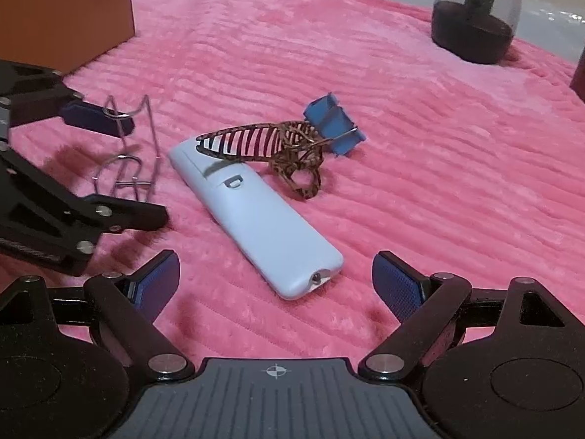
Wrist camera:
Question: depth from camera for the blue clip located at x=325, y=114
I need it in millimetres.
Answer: 245

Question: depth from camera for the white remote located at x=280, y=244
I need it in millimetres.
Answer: 188

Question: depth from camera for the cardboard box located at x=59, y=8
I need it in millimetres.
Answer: 315

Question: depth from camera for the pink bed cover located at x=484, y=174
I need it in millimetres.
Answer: 254

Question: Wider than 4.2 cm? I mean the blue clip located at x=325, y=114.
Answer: No.

